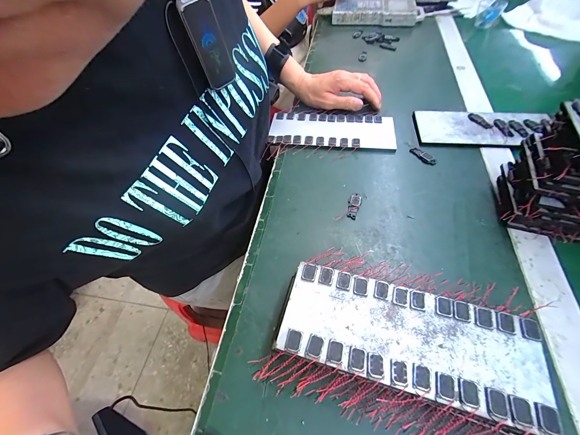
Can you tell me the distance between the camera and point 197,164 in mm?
238

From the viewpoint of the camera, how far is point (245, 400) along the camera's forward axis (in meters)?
0.227

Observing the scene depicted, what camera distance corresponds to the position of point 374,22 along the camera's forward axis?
633 mm

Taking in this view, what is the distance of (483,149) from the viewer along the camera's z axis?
37.3 centimetres

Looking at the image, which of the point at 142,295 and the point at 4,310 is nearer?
the point at 4,310

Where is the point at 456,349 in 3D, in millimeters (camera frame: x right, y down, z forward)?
(131, 104, 202)

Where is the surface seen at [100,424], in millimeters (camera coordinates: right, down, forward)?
(-175, 192, 238)

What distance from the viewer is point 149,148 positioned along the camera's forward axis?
203mm

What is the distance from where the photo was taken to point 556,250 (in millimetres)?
280

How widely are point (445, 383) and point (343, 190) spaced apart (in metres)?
0.234

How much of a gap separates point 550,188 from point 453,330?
173mm

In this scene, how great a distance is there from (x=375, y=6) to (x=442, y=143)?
1.630 feet

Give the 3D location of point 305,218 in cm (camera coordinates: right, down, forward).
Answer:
(2.0, 0.1, 32.8)

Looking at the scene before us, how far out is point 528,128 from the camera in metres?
0.373

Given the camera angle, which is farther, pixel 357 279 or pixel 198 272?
pixel 198 272

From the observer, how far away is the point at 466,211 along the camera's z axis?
0.318 meters

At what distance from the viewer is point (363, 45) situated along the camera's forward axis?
58.5 centimetres

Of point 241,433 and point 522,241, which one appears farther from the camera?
point 522,241

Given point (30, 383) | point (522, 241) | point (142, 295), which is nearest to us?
point (30, 383)

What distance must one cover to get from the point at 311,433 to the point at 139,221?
0.224 metres

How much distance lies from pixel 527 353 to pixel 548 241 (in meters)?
0.160

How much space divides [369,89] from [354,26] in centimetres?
34.9

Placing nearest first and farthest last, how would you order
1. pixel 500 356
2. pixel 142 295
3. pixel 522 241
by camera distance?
pixel 500 356, pixel 522 241, pixel 142 295
